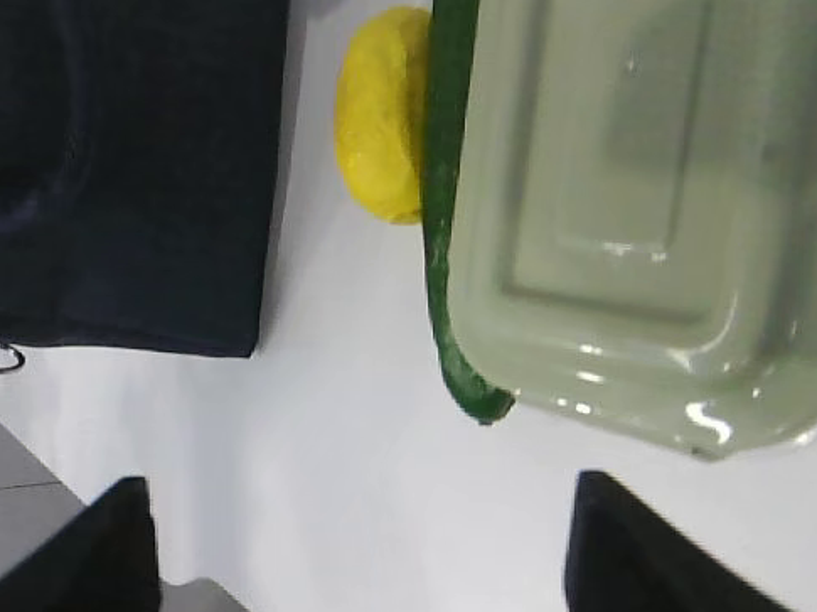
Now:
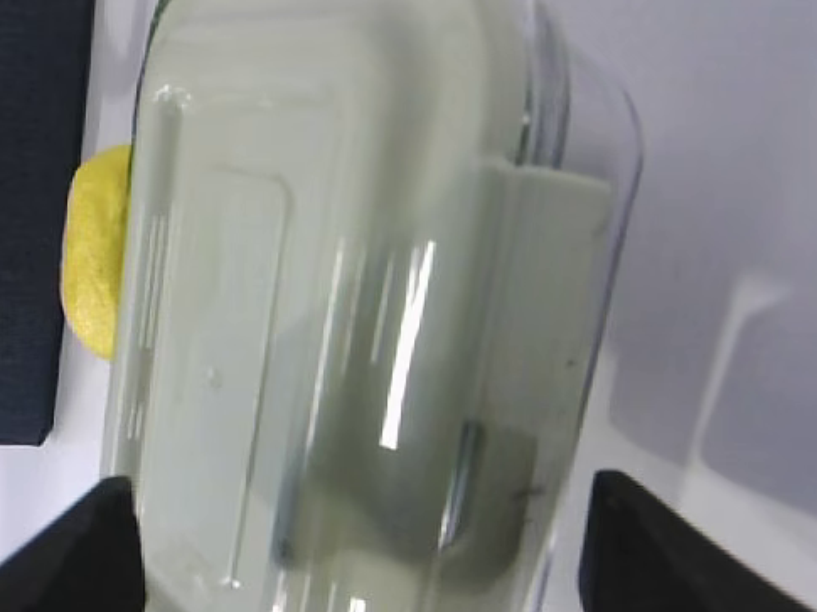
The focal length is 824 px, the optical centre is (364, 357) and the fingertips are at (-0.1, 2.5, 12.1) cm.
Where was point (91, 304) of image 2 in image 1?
[375, 148]
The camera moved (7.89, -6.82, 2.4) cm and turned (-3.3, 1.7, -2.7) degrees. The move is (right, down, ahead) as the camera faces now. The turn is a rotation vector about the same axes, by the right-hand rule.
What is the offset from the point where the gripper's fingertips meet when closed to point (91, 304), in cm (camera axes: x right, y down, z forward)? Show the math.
In image 1: (375, 148)
Lens distortion: small
Without the rotation = (375, 148) rotated by (3.3, -1.7, 2.7) degrees = (362, 97)
Disparity in x = 362 - 91 = 271 px
Pixels from centre = 362 - 364 = -2 px
Depth = (focal length * move right - pixels from centre * move ahead) / disparity = (824 * 7.89 - (-2) * 2.4) / 271 = (6501.36 - (-4.8)) / 271 = 6506.16 / 271 = 24.0 cm
Right of the camera = (x - centre x) * depth / focal length = (91 - 364) * 24.0 / 824 = -8.0 cm
Down from the camera = (y - centre y) * depth / focal length = (304 - 357) * 24.0 / 824 = -1.5 cm
From the fingertips = (right, down, depth) - fingertips = (-8.0, -1.5, 24.0) - (-0.1, 2.5, 12.1) = (-7.9, -4.0, 11.9) cm
Between the fingers? no
